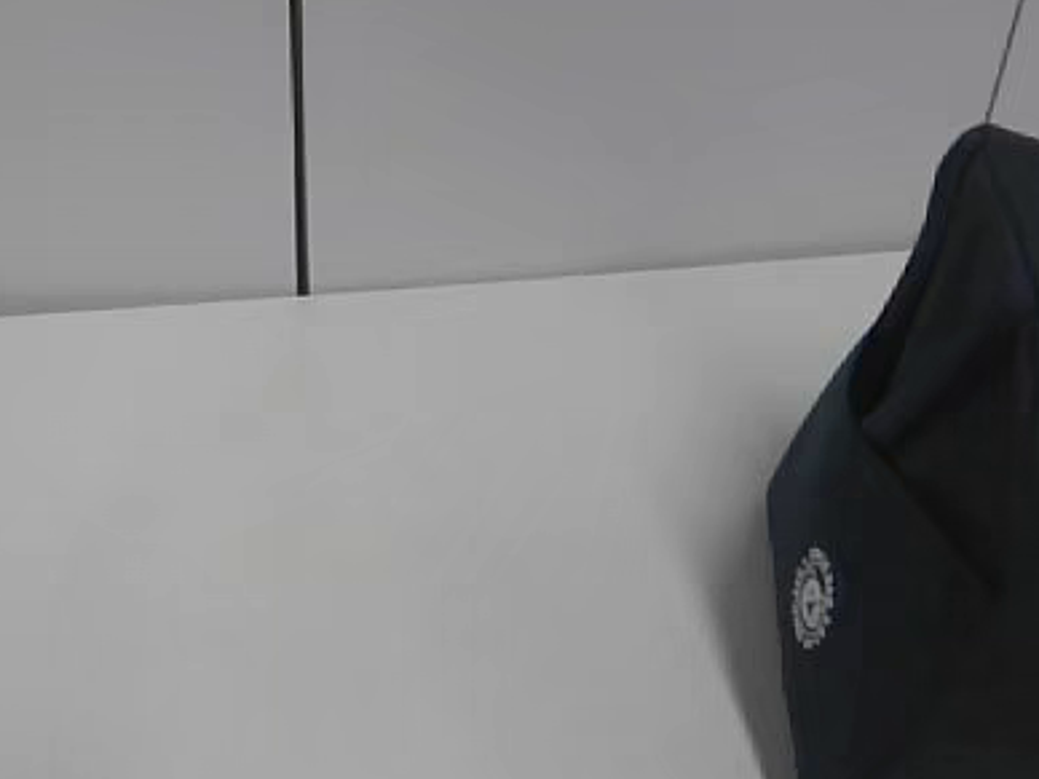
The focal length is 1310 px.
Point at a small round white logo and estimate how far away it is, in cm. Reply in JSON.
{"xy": [818, 595], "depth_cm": 43.5}
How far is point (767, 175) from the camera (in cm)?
72.0
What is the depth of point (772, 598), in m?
0.518
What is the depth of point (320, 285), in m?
0.718
